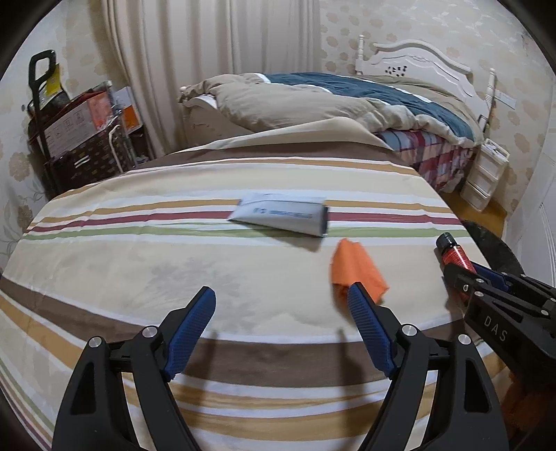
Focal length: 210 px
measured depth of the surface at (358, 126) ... 28 cm.
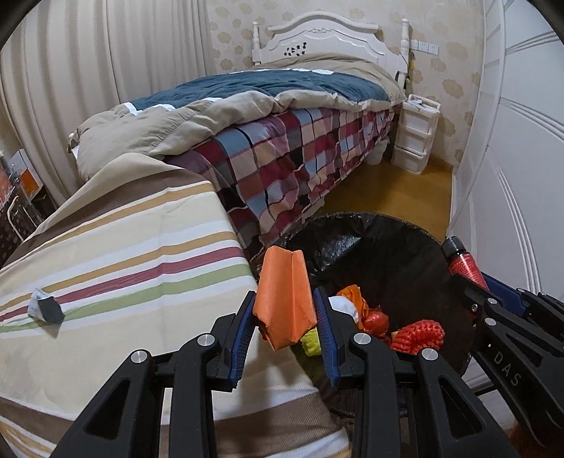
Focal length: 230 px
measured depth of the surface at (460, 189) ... 118 cm.
